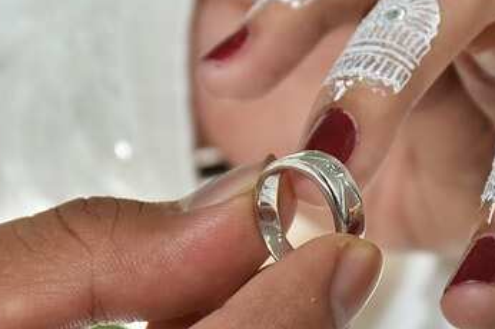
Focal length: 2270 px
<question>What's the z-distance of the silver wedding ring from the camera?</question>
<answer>Its depth is about 40.8 centimetres.</answer>
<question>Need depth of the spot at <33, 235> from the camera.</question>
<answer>Estimated at 39.6 centimetres.</answer>
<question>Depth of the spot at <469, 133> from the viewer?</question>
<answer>It's about 57.4 centimetres away.</answer>
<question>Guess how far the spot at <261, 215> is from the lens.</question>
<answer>Estimated at 40.0 centimetres.</answer>
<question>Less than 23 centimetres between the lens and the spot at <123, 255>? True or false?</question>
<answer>False</answer>
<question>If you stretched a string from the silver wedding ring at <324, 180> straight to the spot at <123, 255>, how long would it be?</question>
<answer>They're about 4.0 centimetres apart.</answer>
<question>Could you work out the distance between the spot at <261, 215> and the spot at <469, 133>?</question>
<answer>Approximately 18.1 centimetres.</answer>
